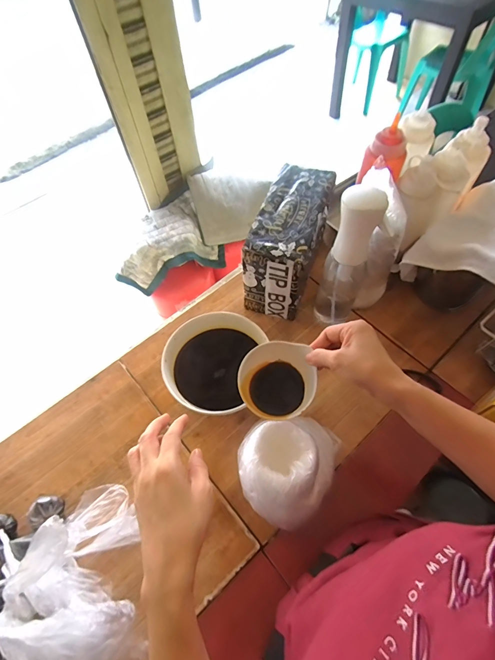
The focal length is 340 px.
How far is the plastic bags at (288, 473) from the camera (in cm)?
49.4
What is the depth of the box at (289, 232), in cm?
65.5
